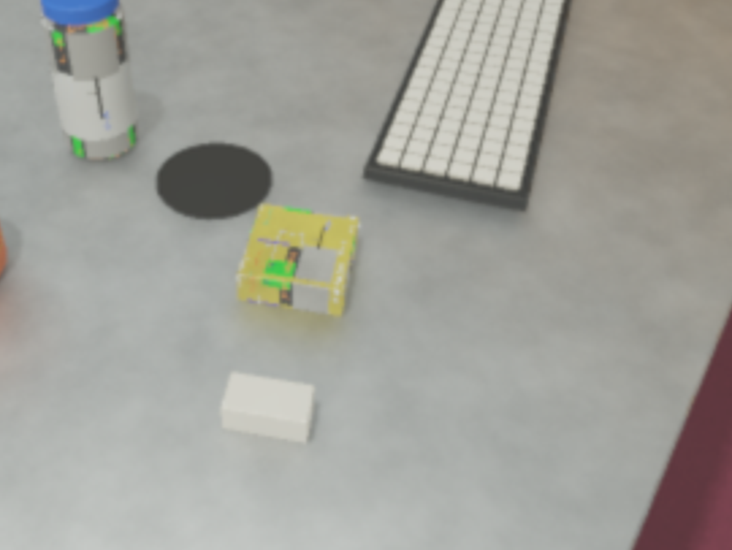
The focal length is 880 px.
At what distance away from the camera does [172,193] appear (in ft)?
2.309

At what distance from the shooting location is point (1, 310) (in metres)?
0.605

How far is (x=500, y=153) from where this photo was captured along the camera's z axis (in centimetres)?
74.8

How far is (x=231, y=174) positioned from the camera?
726 mm

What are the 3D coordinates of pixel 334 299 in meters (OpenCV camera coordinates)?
(-0.023, 0.016, 0.617)

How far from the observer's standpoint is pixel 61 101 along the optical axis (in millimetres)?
695

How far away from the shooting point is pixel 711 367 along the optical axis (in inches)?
59.29

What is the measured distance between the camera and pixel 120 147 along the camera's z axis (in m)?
0.730

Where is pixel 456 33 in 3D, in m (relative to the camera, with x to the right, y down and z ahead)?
(0.085, -0.236, 0.881)

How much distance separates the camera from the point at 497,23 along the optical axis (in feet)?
2.969

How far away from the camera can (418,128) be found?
0.766 metres
